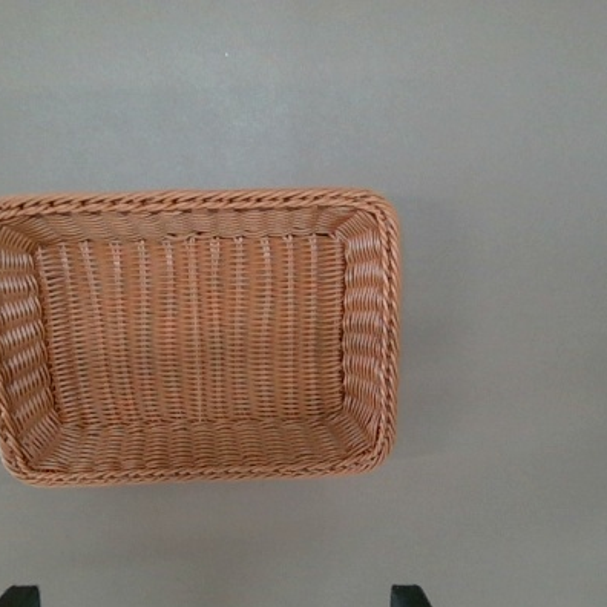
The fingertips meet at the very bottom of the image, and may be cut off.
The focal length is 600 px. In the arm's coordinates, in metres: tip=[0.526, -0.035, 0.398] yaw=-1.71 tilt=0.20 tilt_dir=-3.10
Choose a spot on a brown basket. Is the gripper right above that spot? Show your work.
Brown basket: at (189, 330)
Where the gripper would land: (226, 320)
Error right in the picture ~ -0.034 m
Error up in the picture ~ -0.008 m
Picture right, in the arm's axes = (cos(yaw), sin(yaw)) = (cos(-1.71), sin(-1.71)) = (-0.139, -0.990)
Picture up, in the arm's axes = (-sin(yaw), cos(yaw)) = (0.990, -0.139)
Move = error right * picture right + error up * picture up = -0.034 * (-0.139, -0.990) + (-0.008) * (0.990, -0.139) = (-0.003, 0.035) m
Target = tip + move = (0.526, -0.035) + (-0.003, 0.035) = (0.523, 0.000) m
Length of the move = sqrt((-0.003)**2 + 0.035**2) = 0.035 m
Lined up (within 0.02 m)? 0.035 >= 0.02, so no
